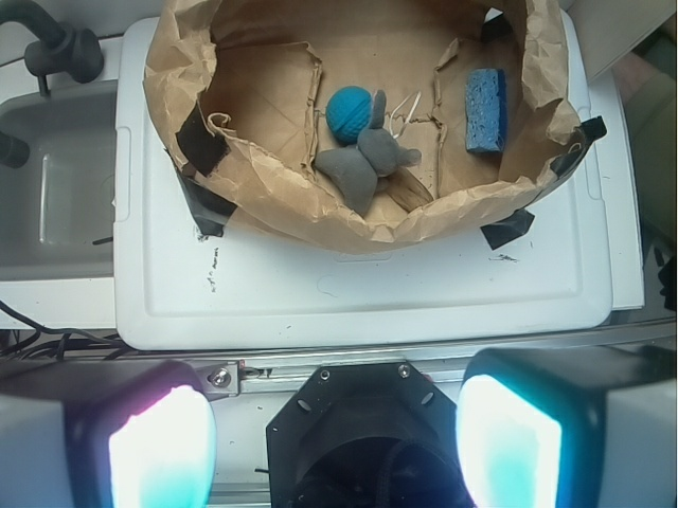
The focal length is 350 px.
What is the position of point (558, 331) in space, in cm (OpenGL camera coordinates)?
(20.0, -6.2, -28.4)

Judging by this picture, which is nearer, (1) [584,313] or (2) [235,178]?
(2) [235,178]

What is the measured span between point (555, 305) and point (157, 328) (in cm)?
33.4

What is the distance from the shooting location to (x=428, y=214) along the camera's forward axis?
0.158 metres

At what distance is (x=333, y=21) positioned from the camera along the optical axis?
0.294 meters

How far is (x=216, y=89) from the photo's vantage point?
29.7 cm

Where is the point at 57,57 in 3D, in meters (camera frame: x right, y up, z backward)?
(-0.234, 0.178, -0.281)

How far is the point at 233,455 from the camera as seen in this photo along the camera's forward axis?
0.924 ft

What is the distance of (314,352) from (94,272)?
0.672ft

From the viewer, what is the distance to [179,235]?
0.961 feet

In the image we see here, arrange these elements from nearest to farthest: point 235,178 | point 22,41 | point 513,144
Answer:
point 235,178
point 513,144
point 22,41

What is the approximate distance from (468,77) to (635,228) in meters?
0.199

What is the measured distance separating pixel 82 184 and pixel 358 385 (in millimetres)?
298

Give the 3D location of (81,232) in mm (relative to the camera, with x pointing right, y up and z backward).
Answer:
(-217, 24, -303)

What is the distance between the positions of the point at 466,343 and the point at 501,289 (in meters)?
0.053

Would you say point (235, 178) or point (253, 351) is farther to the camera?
point (253, 351)

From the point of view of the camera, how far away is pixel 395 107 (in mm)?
296

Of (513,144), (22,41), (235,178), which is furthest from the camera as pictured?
(22,41)

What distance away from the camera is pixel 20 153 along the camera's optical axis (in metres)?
0.310

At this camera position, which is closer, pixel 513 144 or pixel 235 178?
pixel 235 178

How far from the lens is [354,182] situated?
0.262 meters

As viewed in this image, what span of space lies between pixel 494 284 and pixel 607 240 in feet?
0.366

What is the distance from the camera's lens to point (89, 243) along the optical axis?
302 millimetres
